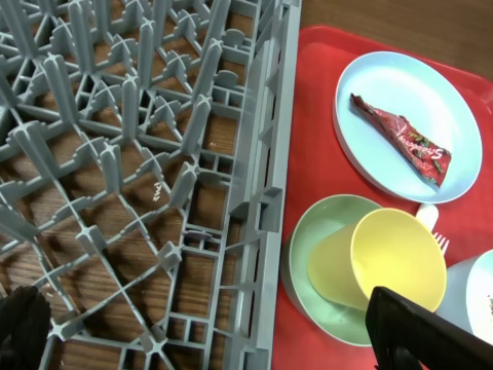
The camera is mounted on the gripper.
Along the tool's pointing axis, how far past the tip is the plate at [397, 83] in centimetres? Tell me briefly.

Approximately 34.0cm.

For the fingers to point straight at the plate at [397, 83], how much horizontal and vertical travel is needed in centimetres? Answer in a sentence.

22.7cm to the right and 0.8cm up should do it.

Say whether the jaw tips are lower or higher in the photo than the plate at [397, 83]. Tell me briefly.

In the photo, the jaw tips appear lower than the plate at [397, 83].

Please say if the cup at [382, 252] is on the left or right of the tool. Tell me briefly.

My answer: right.

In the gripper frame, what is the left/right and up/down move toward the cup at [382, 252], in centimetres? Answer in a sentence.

The in-plane displacement from the gripper axis to the cup at [382, 252] amounts to 14.4cm to the right and 9.6cm down.

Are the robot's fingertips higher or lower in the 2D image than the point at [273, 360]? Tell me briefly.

In the 2D image, the robot's fingertips appear higher than the point at [273, 360].

